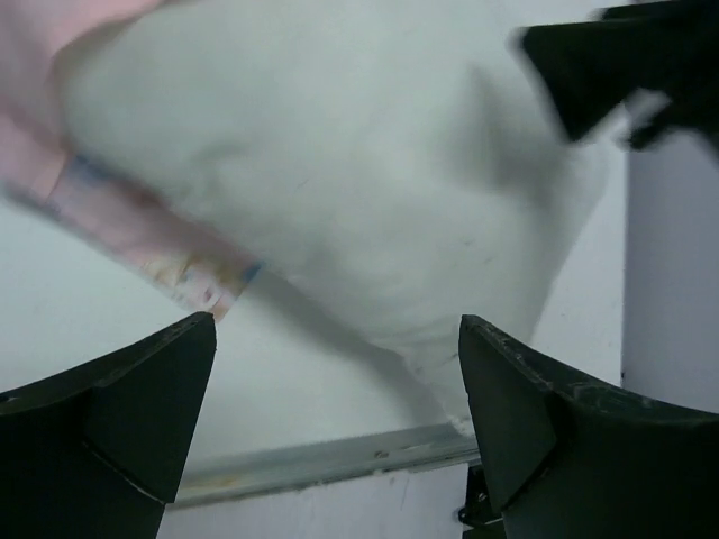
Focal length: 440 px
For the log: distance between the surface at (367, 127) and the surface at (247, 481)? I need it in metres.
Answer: 0.33 m.
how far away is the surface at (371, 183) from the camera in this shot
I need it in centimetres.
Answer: 27 cm.
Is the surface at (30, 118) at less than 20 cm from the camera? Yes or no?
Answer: No.
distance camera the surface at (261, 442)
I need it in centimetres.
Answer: 42 cm.
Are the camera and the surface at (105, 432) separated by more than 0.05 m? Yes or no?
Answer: Yes.
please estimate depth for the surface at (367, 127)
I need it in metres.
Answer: 0.26 m.
